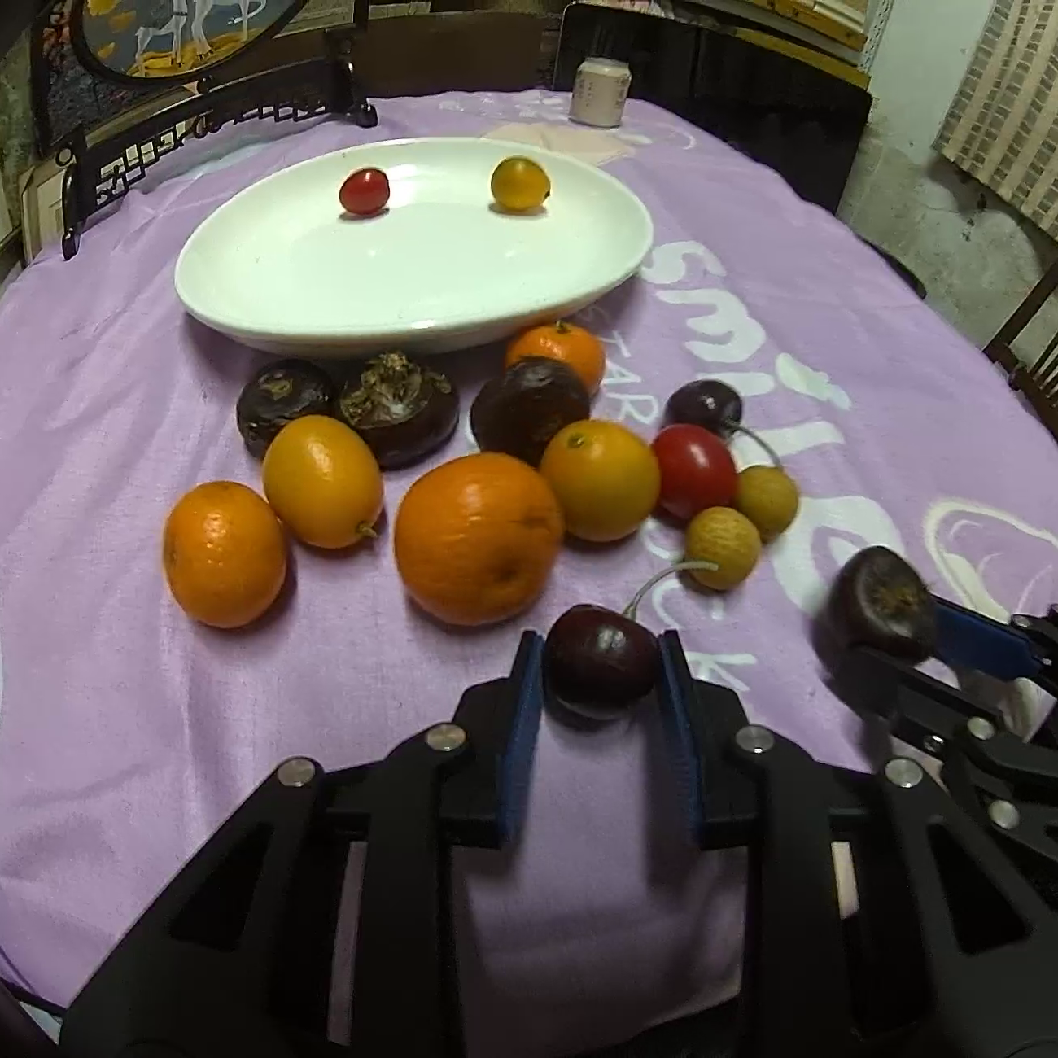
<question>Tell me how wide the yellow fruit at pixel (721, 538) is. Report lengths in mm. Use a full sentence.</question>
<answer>A gripper closing on the yellow fruit at pixel (721, 538) needs an opening of about 24 millimetres.</answer>
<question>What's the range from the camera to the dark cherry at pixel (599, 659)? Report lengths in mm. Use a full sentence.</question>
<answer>The distance between the lens and the dark cherry at pixel (599, 659) is 105 millimetres.</answer>
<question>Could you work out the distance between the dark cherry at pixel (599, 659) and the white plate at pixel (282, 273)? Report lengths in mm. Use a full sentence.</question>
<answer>The distance separating the dark cherry at pixel (599, 659) and the white plate at pixel (282, 273) is roughly 250 millimetres.</answer>
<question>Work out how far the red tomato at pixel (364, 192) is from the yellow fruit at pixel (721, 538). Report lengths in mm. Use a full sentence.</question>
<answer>The red tomato at pixel (364, 192) and the yellow fruit at pixel (721, 538) sit about 275 millimetres from each other.</answer>
